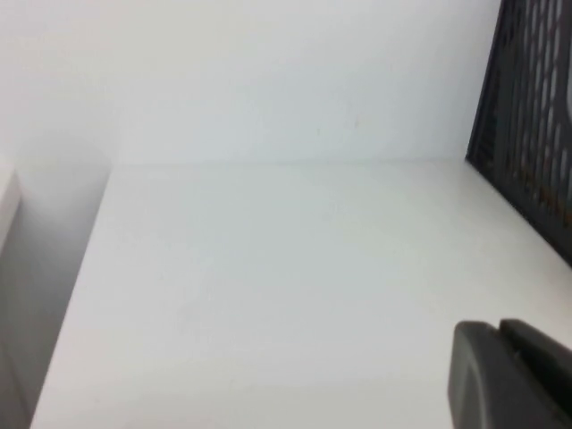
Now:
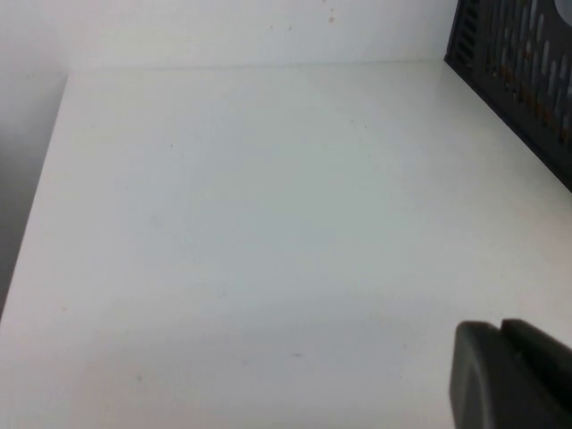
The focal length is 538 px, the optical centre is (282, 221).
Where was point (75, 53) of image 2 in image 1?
[120, 149]
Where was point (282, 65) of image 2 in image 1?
[311, 162]
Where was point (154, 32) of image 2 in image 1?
[193, 132]
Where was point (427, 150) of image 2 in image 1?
[451, 247]
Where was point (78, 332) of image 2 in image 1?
out of view
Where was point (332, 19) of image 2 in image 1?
[358, 122]
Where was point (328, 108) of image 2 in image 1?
[354, 204]
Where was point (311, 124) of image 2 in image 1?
[338, 219]
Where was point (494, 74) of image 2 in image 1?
[514, 176]
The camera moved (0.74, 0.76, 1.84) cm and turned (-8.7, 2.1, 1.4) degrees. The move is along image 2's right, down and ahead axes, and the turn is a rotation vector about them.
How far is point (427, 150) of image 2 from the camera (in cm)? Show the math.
Match in image 1: (451, 247)
Lens distortion: small
Corrected for the turn = (451, 247) rotated by (8.7, -2.1, -1.4) degrees = (430, 161)
Disparity in y = 161 − 150 = 11 px
Pixels from centre = 161 − 221 = -60 px
Depth = (focal length × move down − pixels from centre × move ahead) / disparity = (538 × 0.76 − (-60) × 1.84) / 11 = (408.88 − (-110.4)) / 11 = 519.28 / 11 = 47.2 cm
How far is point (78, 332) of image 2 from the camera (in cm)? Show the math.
Match in image 1: out of view, so can't triangulate
Estimated depth ≈ 31.2 cm
